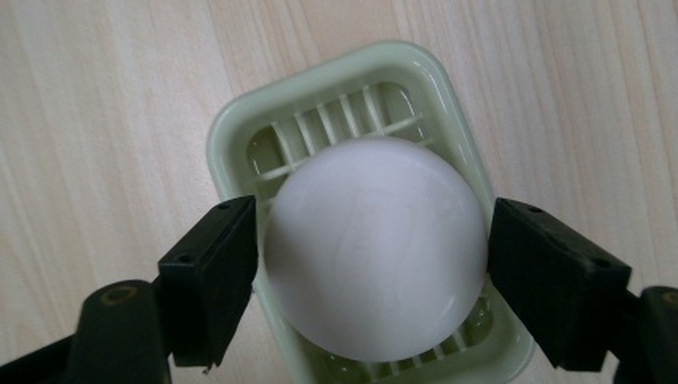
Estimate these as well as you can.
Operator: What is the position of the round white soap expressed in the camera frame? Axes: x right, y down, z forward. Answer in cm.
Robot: (1.0, 1.4, 9.1)
